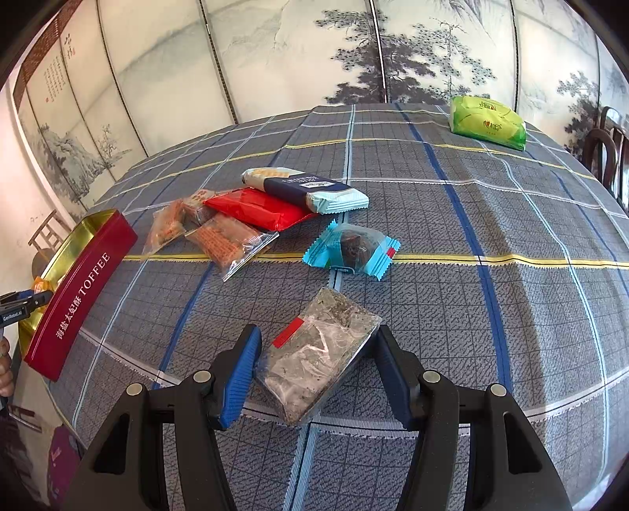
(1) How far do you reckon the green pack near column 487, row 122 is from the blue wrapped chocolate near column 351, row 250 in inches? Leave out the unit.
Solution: 13.4
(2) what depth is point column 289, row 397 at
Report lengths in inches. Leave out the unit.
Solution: 3.5
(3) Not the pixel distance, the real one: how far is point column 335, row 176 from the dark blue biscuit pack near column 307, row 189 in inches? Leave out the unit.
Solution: 3.4
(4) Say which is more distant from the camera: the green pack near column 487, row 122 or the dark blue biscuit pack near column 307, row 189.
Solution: green pack
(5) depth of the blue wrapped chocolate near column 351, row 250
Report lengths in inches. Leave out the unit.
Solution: 5.7
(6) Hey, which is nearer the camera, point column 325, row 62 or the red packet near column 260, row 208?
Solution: red packet near column 260, row 208
